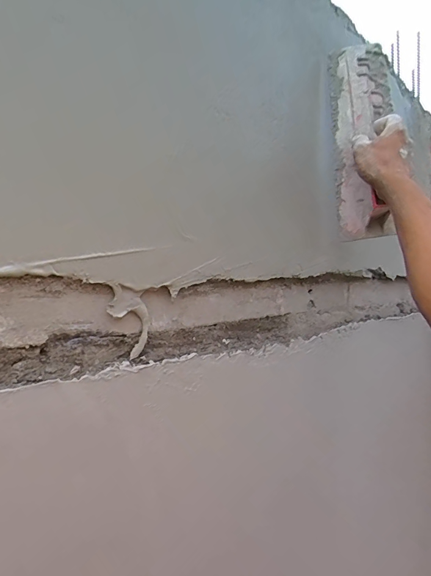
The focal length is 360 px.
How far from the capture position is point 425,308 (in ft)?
1.265

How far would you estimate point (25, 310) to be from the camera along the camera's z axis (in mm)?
291

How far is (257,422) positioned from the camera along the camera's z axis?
45.87 inches

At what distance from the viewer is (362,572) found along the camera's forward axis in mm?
1088

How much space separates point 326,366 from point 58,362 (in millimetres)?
850

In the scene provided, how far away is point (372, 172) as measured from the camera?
19.08 inches

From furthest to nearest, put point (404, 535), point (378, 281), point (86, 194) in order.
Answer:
point (404, 535) → point (378, 281) → point (86, 194)

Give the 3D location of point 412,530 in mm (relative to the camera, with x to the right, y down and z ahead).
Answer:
(588, 723, 1060)

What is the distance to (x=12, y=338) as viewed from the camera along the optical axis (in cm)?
28.4

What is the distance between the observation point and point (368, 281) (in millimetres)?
726

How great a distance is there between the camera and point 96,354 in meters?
0.339

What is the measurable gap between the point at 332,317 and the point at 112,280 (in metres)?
0.440

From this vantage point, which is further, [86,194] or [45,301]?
[86,194]

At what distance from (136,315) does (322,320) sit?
369 mm

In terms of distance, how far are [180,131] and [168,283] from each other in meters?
0.236

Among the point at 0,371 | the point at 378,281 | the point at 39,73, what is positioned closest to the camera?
the point at 0,371

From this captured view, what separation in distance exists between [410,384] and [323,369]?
0.221 meters

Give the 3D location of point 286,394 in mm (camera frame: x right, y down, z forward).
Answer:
(221, 333, 1111)

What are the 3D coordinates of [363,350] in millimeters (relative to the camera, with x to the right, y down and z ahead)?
(384, 163, 922)

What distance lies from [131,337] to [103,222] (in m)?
0.118

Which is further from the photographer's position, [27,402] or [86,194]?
[86,194]

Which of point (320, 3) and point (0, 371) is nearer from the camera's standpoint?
point (0, 371)

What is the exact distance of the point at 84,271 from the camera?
0.313m
